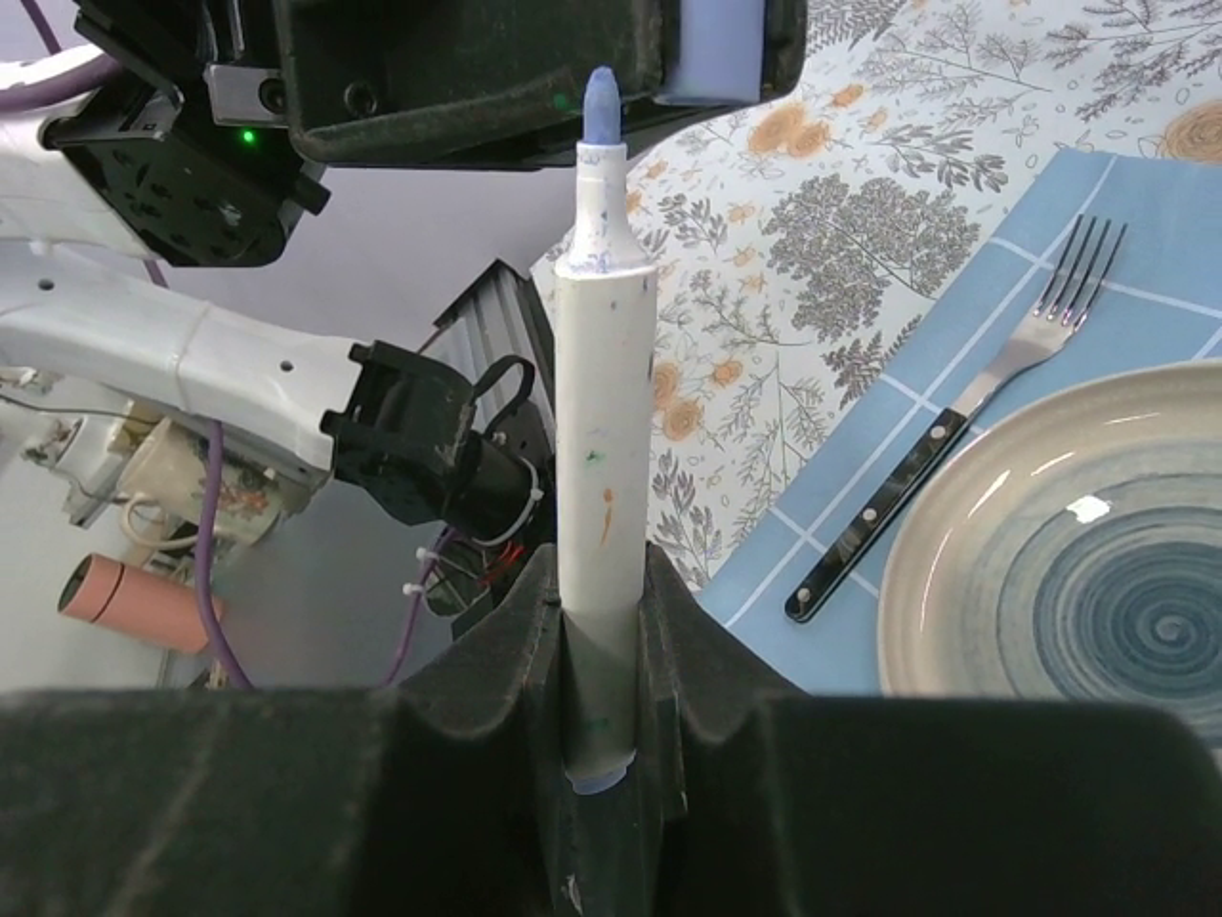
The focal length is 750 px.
Prompt: Compute the real length of the white pen. Give it in centimetres.
Response: 9.9 centimeters.

Prompt: Edge to edge, how wide is the white pen, in centimetres?
Response: 1.2 centimeters.

Prompt: Measure the straight-line distance from the cap at (720,48) to the white pen at (608,459). Give it in centimetres.
Response: 4.9 centimeters.

Prompt: i need the depth for the white pen
Give it in centimetres.
Response: 9.8 centimeters.

